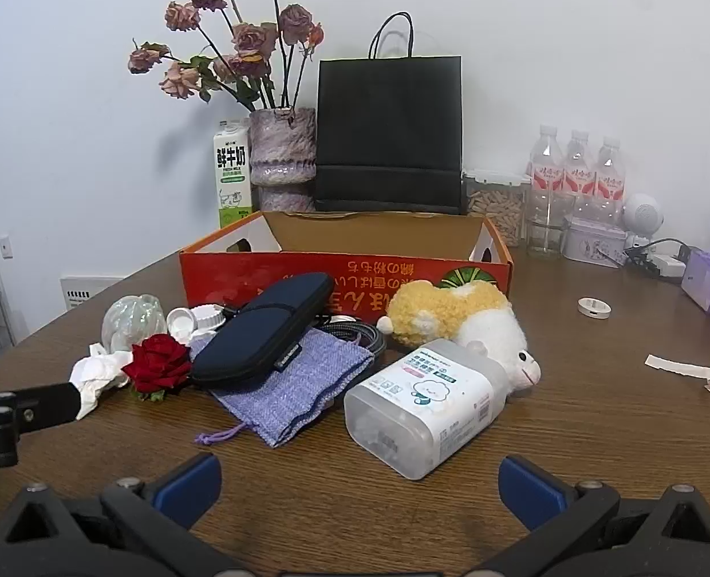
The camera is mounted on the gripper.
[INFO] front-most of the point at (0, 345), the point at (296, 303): the point at (296, 303)
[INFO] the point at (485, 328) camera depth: 291 mm
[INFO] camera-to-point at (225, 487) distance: 211 mm
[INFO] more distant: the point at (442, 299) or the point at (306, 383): the point at (442, 299)
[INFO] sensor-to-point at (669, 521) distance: 59 mm
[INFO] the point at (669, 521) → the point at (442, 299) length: 278 mm
